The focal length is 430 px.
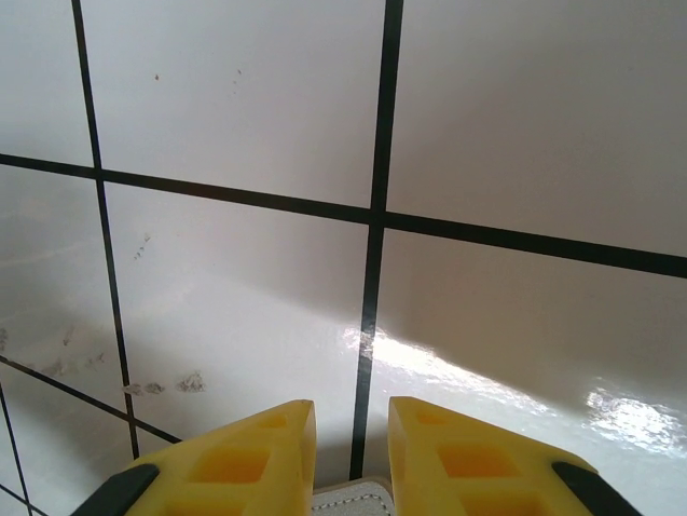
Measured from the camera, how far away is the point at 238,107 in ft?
0.36

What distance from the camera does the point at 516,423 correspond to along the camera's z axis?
0.10 metres

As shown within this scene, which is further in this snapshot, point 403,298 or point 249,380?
point 249,380

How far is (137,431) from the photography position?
0.572 ft

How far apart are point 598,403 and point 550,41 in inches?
2.96

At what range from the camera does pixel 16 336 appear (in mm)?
196

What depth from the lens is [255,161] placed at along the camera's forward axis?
0.11 metres

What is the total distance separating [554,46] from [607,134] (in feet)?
0.06

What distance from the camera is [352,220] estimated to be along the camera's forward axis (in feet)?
0.35

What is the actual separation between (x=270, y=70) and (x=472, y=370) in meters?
0.09

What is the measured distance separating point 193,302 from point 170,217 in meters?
0.03

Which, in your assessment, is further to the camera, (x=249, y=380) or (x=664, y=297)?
(x=249, y=380)

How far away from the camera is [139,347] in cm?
15.7

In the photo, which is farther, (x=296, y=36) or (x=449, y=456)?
(x=296, y=36)

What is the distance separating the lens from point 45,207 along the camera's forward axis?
0.16m

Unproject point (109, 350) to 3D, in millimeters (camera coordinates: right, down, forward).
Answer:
(-92, 36, 166)

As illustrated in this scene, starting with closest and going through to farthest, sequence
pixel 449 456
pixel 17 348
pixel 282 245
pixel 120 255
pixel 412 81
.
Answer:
pixel 449 456
pixel 412 81
pixel 282 245
pixel 120 255
pixel 17 348

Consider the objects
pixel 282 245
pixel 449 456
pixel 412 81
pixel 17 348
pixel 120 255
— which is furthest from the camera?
pixel 17 348

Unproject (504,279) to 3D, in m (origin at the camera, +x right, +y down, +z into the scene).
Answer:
(0.035, 0.005, 0.094)

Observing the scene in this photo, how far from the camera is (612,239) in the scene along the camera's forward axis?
0.08 metres

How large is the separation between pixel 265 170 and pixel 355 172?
2.6cm

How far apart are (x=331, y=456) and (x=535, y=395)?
65mm

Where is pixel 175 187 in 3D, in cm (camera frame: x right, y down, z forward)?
(-5.1, -2.1, 12.8)
